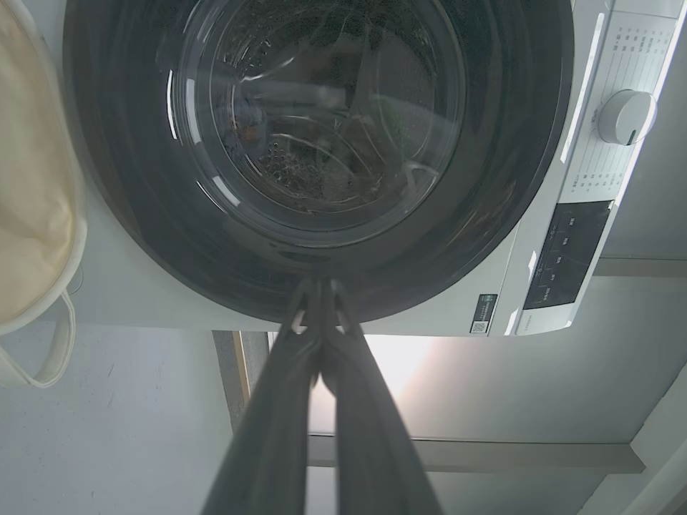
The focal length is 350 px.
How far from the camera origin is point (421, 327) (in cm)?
45.6

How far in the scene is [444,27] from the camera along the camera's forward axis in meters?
0.33

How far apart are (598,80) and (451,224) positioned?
194mm

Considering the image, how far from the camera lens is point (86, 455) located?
70.2cm

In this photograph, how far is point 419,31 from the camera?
1.119 ft

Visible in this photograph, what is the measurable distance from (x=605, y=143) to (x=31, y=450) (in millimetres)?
944

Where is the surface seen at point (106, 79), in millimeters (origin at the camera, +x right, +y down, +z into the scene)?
(-229, -172, 319)

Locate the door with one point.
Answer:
[122, 178]

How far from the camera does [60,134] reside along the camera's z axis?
0.36 meters

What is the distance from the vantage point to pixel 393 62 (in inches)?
14.09

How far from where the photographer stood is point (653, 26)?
0.31 meters

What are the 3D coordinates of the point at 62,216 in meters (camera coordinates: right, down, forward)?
(-0.312, -0.045, 0.370)

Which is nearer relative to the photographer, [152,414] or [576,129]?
[576,129]

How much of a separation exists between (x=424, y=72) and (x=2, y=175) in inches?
19.06

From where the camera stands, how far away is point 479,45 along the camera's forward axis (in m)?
0.33

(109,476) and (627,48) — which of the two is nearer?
(627,48)

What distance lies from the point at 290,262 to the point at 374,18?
275mm
